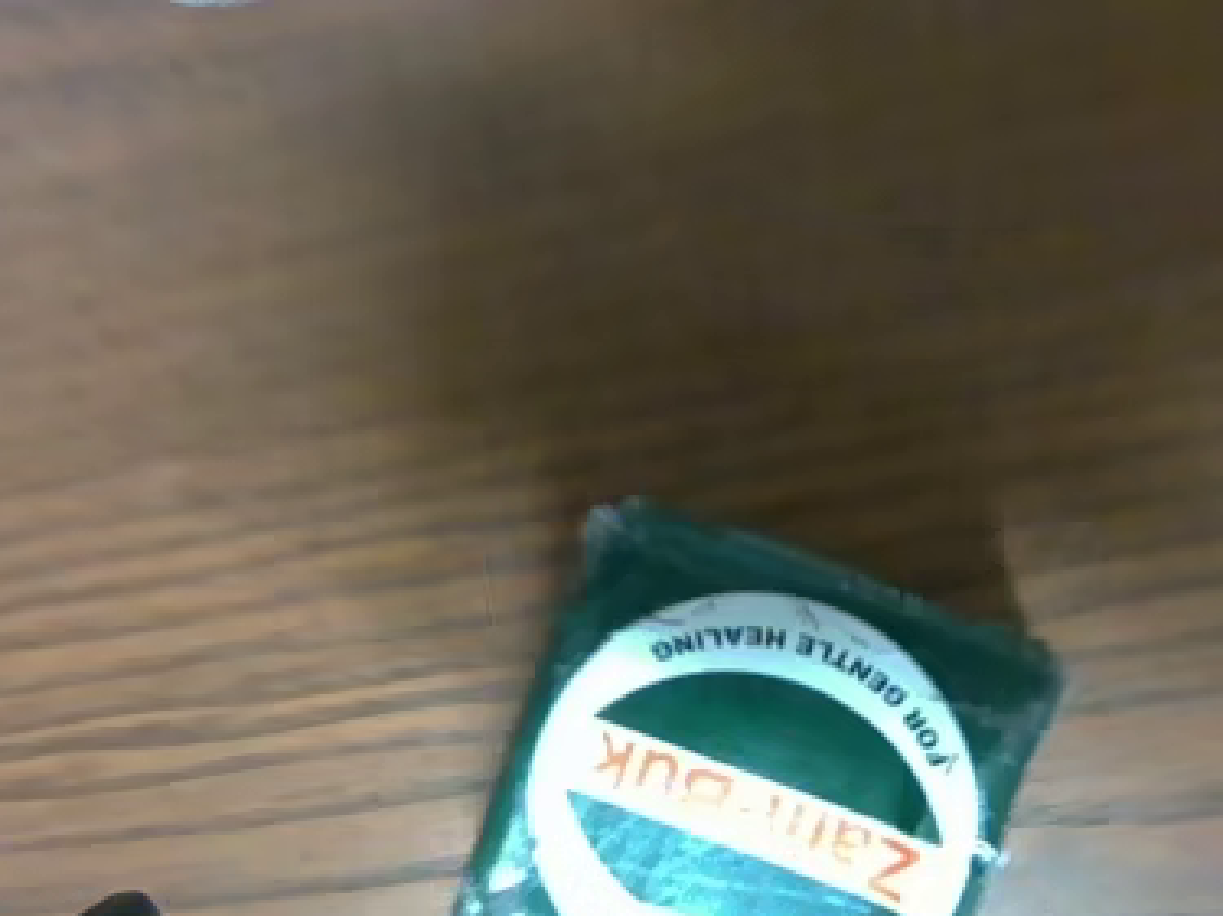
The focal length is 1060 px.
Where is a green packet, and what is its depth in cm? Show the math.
Position in the image: (738, 852)
Edge pixels: (523, 710), (984, 884)
Span in pixels = sqrt((984 - 523)^2 + (884 - 710)^2) = 493 px
Physical span: about 6.2 cm
Depth = focal length * physical span / span in pixels = 1060 * 6.2 / 493 = 13.3 cm
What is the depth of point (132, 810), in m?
0.168
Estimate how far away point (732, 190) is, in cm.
15.4
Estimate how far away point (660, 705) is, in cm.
13.2
